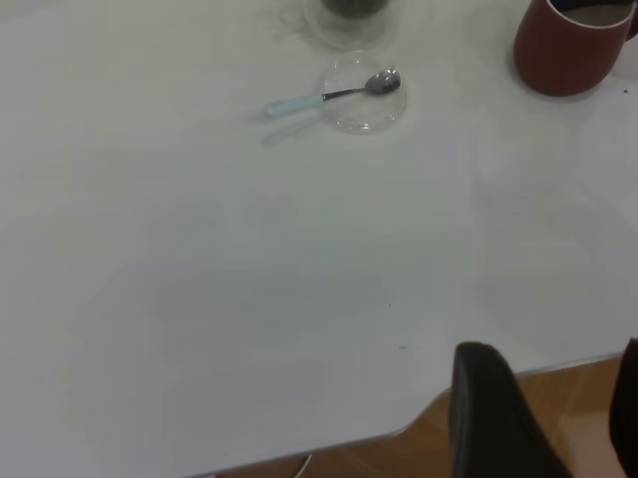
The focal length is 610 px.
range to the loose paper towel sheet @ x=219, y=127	Not in frame.
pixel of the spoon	x=328, y=95
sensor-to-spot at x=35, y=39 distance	604 mm.
